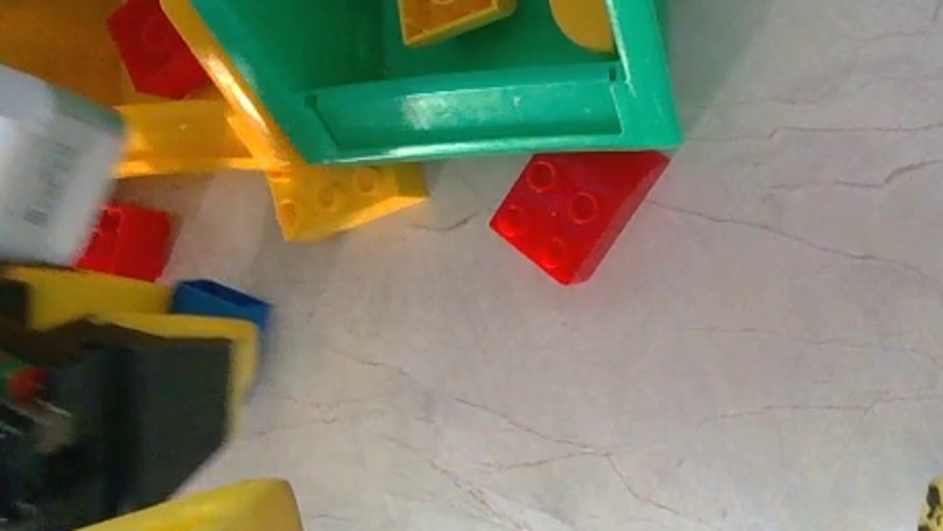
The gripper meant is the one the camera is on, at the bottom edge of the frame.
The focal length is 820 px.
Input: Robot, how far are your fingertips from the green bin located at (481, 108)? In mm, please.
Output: 153 mm
